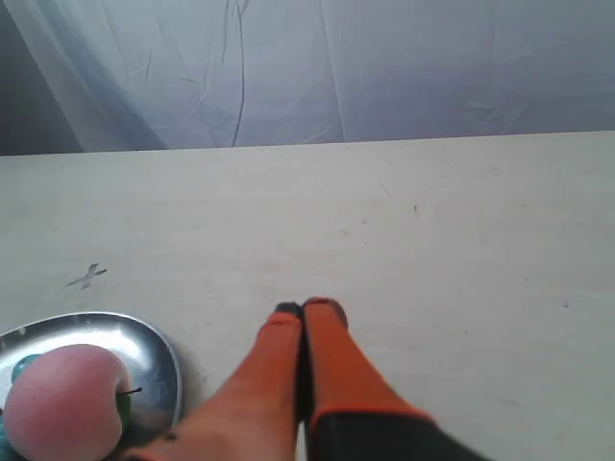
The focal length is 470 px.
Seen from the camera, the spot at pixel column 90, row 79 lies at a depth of 96.8 centimeters.
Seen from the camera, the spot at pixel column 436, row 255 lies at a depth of 44.5 centimeters.
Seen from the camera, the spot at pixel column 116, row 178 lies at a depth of 76.2 centimeters.
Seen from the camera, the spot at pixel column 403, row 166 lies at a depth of 61.4 centimeters.
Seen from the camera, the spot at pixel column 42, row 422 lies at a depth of 28.7 centimeters.
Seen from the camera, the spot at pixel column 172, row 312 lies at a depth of 44.6 centimeters.
